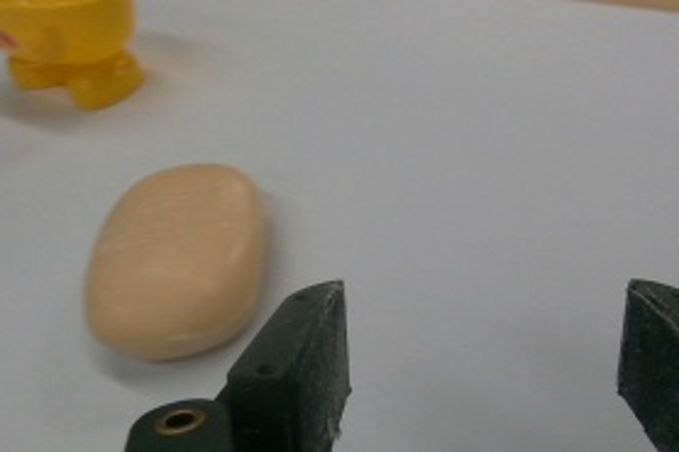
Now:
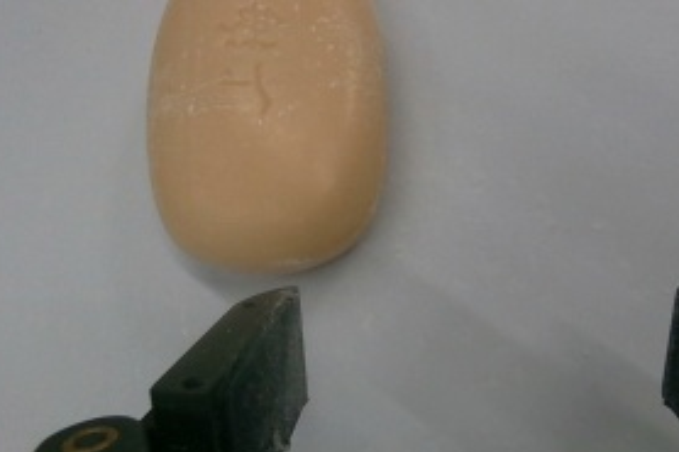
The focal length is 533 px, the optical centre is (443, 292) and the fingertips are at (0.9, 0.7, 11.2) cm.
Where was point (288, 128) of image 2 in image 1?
[188, 251]
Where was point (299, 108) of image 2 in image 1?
[197, 239]
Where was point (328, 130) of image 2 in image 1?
[217, 250]
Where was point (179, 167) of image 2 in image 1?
[106, 280]
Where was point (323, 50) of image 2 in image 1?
[219, 208]
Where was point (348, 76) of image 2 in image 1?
[235, 222]
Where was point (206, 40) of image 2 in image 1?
[140, 209]
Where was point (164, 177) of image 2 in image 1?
[94, 289]
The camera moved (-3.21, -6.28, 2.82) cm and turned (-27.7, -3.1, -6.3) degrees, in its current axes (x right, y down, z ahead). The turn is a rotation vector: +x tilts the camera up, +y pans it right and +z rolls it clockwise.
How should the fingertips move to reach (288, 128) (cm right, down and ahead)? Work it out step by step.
In image 1: (188, 251)
Lens distortion: small
With the camera's turn undone = (188, 251) rotated by (27.7, 3.1, 6.3) degrees = (202, -70)
Shift in y = -70 - 128 = -198 px
Pixels from centre = -70 - 292 = -362 px
Depth = (focal length * move down - pixels from centre * move ahead) / shift = (533 * (-6.28) - (-362) * 2.82) / (-198) = (-3347.24 - (-1020.84)) / (-198) = -2326.4 / (-198) = 11.7 cm
Right of the camera = (x - centre x) * depth / focal length = (288 - 443) * 11.7 / 533 = -3.4 cm
Down from the camera = (y - centre y) * depth / focal length = (128 - 292) * 11.7 / 533 = -3.6 cm
From the fingertips = (right, down, depth) - fingertips = (-3.4, -3.6, 11.7) - (0.9, 0.7, 11.2) = (-4.3, -4.3, 0.5) cm
Is that point where the fingertips would close? no
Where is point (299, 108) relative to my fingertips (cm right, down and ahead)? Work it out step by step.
In image 1: (197, 239)
Lens distortion: small
With the camera's turn undone = (197, 239) rotated by (27.7, 3.1, 6.3) degrees = (210, -86)
Shift in y = -86 - 108 = -194 px
Pixels from centre = -86 - 292 = -378 px
Depth = (focal length * move down - pixels from centre * move ahead) / shift = (533 * (-6.28) - (-378) * 2.82) / (-194) = (-3347.24 - (-1065.96)) / (-194) = -2281.28 / (-194) = 11.8 cm
Right of the camera = (x - centre x) * depth / focal length = (299 - 443) * 11.8 / 533 = -3.2 cm
Down from the camera = (y - centre y) * depth / focal length = (108 - 292) * 11.8 / 533 = -4.1 cm
From the fingertips = (right, down, depth) - fingertips = (-3.2, -4.1, 11.8) - (0.9, 0.7, 11.2) = (-4.1, -4.8, 0.6) cm
Is that point where the fingertips would close? no
